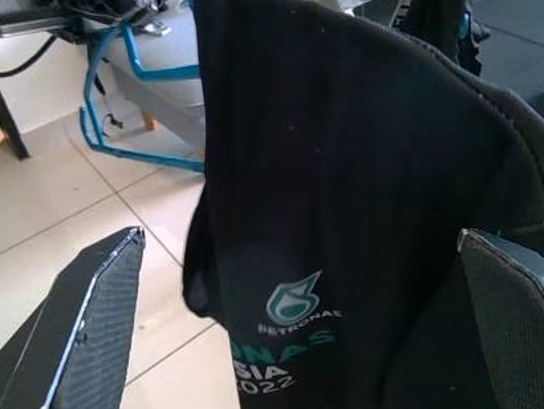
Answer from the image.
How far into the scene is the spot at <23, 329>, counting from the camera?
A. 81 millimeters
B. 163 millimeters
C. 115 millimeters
A
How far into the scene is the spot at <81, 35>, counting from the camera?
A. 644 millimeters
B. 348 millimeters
B
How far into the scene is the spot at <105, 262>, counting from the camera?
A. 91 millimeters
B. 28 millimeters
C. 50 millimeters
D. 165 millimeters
A
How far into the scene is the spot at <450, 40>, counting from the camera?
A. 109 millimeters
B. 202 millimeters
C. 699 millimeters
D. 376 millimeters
C
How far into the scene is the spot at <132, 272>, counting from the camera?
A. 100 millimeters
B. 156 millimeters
A
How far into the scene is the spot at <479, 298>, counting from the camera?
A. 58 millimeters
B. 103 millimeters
B
